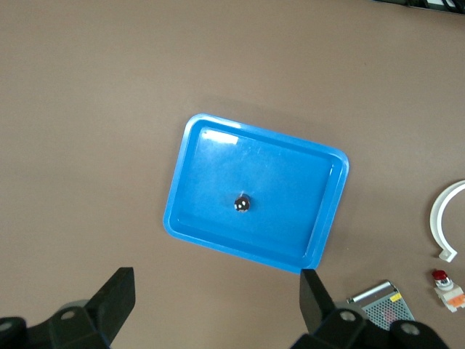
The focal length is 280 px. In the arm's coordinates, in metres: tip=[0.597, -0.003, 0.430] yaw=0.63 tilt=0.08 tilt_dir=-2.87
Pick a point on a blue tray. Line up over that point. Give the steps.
Blue tray: at (291, 177)
Where the gripper would land: (245, 196)
Error right in the picture ≈ 0.096 m
Error up in the picture ≈ 0.034 m
Picture right, in the arm's axes = (cos(yaw), sin(yaw)) = (cos(0.63), sin(0.63)) = (0.808, 0.589)
Picture up, in the arm's axes = (-sin(yaw), cos(yaw)) = (-0.589, 0.808)
Move = error right × picture right + error up × picture up = 0.096 × (0.808, 0.589) + 0.034 × (-0.589, 0.808) = (0.058, 0.084) m
New position = tip + move = (0.597, -0.003) + (0.058, 0.084) = (0.655, 0.081) m
Distance to move = √(0.058² + 0.084²) = 0.102 m
Lined up to begin with (within 0.02 m)? 0.102 ≥ 0.02, so no
